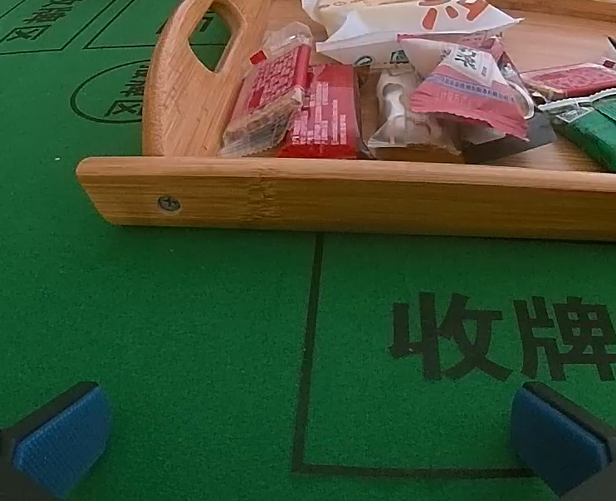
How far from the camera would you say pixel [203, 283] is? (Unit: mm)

197 millimetres

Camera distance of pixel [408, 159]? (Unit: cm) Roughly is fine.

23 centimetres

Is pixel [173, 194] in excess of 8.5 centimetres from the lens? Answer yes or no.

yes

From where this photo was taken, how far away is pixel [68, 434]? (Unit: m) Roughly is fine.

0.12 metres

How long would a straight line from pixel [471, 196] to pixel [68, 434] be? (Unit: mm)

140 millimetres

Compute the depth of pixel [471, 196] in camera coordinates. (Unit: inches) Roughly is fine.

8 inches

